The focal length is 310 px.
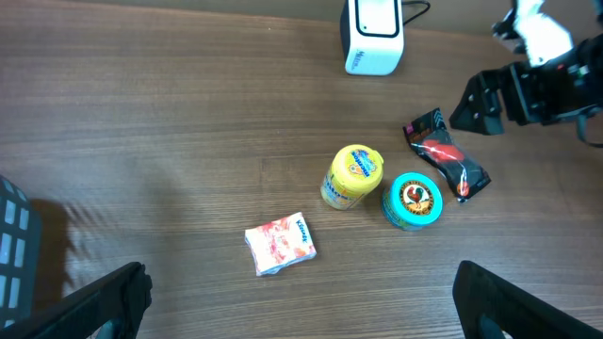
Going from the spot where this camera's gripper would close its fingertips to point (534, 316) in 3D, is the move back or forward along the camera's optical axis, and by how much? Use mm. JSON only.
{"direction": "back", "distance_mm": 32}

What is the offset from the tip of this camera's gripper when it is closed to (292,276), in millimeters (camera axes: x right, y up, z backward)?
(-11, -94, -273)

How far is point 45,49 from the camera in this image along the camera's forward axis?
444 mm

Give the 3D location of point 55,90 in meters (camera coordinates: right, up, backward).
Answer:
(-0.342, 0.110, -0.418)

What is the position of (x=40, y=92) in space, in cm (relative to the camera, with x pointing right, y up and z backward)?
(-35.8, 10.6, -41.4)

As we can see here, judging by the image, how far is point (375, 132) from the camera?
1.551ft

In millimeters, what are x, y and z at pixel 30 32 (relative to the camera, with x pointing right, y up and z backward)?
(-404, 205, -451)

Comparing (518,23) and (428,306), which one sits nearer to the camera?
(518,23)

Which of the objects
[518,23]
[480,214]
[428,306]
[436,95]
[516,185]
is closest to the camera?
[518,23]

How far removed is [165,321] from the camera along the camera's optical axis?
0.33 metres

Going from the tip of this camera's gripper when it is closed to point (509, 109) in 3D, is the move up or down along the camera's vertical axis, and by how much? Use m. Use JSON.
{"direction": "up", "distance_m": 0.096}

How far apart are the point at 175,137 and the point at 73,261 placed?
18.6 cm

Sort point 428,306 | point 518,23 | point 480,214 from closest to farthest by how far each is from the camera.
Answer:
1. point 518,23
2. point 428,306
3. point 480,214

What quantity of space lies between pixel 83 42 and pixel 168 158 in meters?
0.24

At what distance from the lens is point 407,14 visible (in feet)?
1.89

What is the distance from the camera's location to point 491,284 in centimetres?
7.7

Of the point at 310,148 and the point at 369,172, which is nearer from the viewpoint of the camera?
the point at 369,172

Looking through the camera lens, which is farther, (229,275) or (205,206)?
(205,206)

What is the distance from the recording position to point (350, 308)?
363 mm

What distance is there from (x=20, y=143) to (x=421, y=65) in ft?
2.02

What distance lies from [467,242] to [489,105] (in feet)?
0.66

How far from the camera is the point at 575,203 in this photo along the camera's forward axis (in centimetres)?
47.7

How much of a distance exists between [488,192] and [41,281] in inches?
23.05

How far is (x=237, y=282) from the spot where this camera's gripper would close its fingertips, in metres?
0.29

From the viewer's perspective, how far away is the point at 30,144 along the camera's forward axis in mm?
383

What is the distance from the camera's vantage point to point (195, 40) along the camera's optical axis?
49.3cm

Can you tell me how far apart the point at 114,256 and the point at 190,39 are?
0.35m
